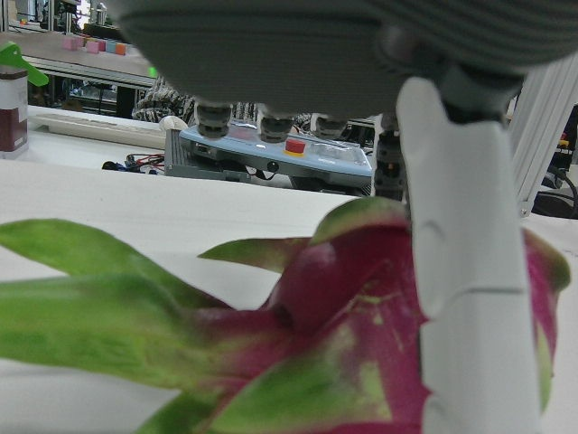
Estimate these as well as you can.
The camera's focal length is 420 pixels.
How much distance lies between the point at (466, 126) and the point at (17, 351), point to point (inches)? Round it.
That's roughly 5 in.
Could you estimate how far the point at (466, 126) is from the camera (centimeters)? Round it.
Its depth is about 7 cm.
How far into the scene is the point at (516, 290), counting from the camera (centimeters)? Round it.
6 cm, roughly.
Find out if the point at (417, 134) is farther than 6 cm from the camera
yes
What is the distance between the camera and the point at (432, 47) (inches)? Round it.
3 in from the camera.
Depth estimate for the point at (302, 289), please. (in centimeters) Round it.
13 cm from the camera.
